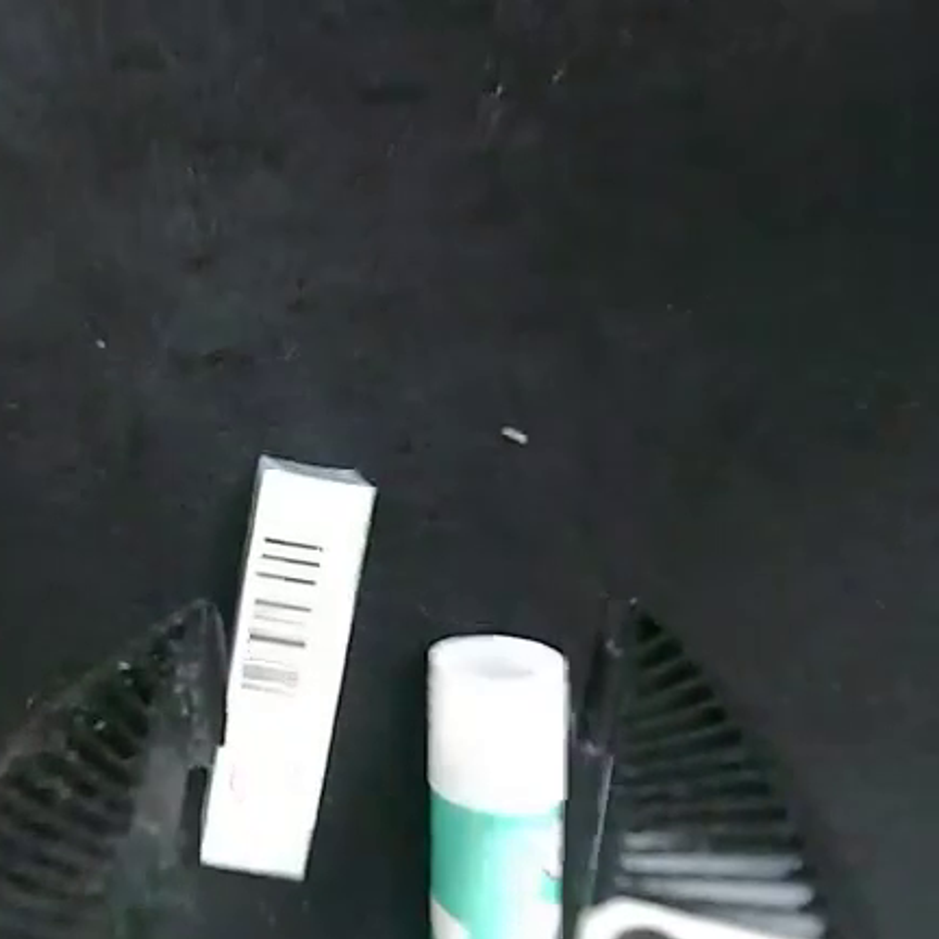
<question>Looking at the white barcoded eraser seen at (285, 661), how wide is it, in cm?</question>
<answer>1.5 centimeters</answer>
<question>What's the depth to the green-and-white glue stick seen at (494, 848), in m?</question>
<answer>0.136 meters</answer>
